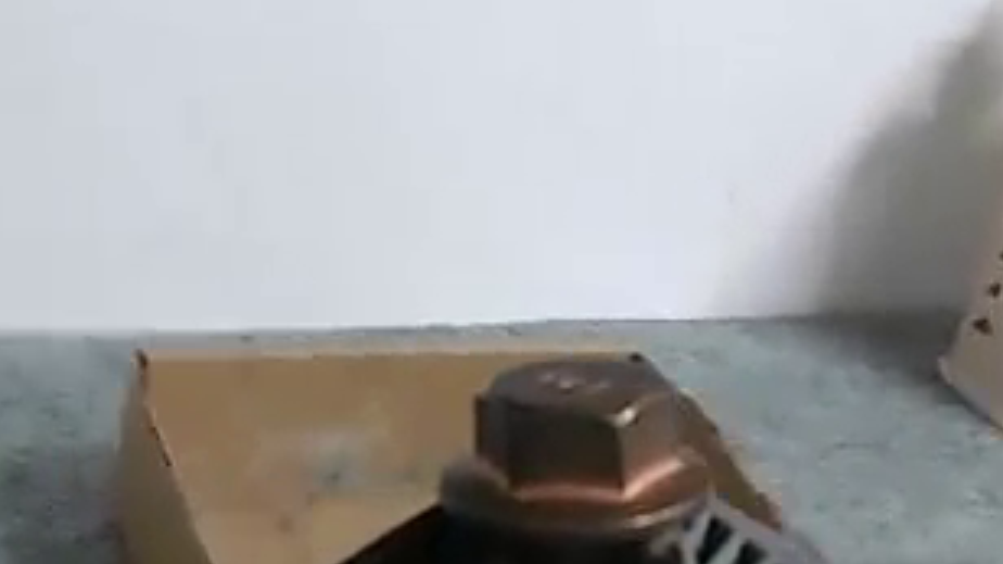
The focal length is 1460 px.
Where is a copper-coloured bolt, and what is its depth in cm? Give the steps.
Pixel: (578, 438)
Edges: (477, 446), (688, 446)
Apparent size = 688 − 477 = 211 px
Real size ≈ 1.8 cm
Depth = focal length × real size / apparent size = 1460 × 1.8 / 211 = 12.5 cm
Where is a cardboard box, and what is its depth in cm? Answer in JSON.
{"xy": [268, 461], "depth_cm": 42.0}
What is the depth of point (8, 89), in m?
0.450
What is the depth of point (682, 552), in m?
0.116
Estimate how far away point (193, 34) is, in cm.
47.3
